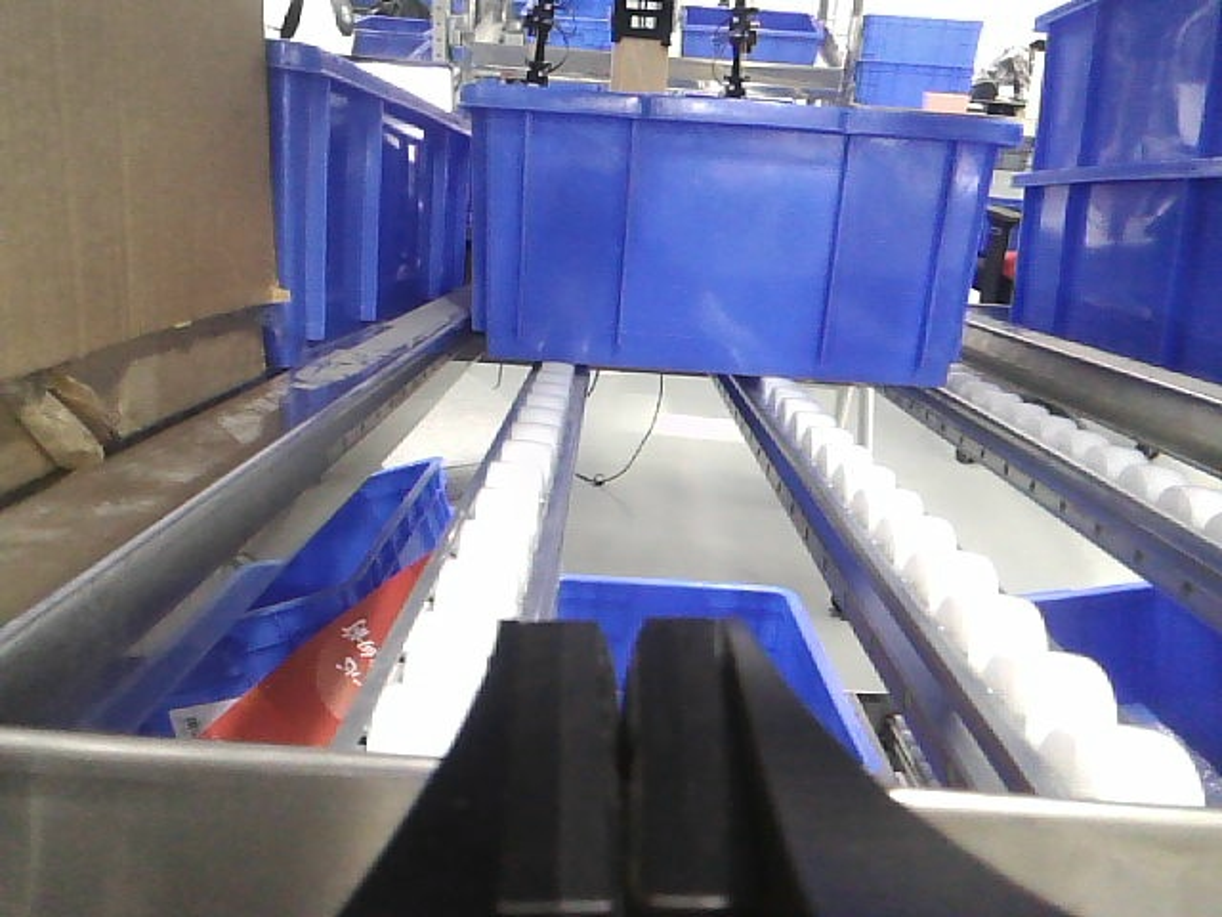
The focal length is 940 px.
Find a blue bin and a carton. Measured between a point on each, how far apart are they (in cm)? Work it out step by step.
Blue bin: at (736, 211), depth: about 61.0 cm
Carton: at (125, 170), depth: about 33.7 cm
Offset across the image: about 25.8 cm
Depth offset = 61.0 - 33.7 = 27.3 cm
Straight-line distance = sqrt(offset across the image^2 + depth offset^2) = sqrt(25.8^2 + 27.3^2) = 37.6 cm
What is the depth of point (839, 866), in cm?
6.6
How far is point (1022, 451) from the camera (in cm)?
55.9
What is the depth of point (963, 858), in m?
0.07
